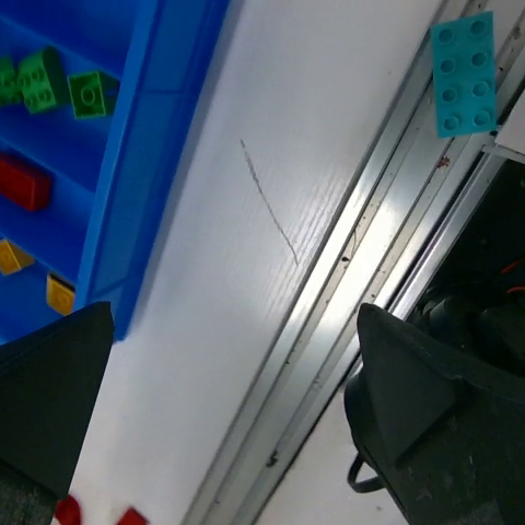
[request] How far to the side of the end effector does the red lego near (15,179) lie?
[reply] 8.2 inches to the left.
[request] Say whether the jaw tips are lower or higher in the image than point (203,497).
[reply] Higher.
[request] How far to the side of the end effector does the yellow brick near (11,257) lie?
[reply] 9.2 inches to the left.
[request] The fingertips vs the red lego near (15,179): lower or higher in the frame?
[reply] Lower.
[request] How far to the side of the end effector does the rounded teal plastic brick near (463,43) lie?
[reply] 4.9 inches to the right.
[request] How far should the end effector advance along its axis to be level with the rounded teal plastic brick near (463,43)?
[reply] Roughly 6.5 inches.
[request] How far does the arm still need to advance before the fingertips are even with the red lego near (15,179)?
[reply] Roughly 8.7 inches.
